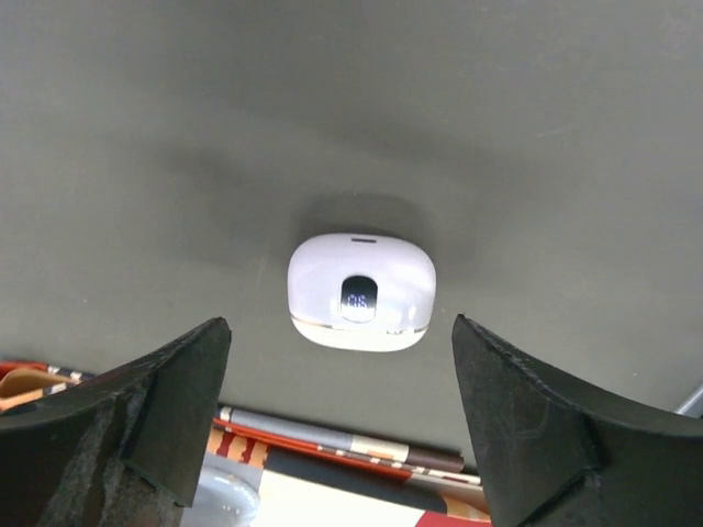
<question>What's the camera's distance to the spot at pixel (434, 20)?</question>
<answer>12 cm</answer>
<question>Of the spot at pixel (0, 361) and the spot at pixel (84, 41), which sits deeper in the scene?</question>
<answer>The spot at pixel (0, 361)</answer>
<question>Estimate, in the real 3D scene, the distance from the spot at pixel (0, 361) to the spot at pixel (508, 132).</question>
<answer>26 cm</answer>
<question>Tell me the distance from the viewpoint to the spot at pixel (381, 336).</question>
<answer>15 cm</answer>
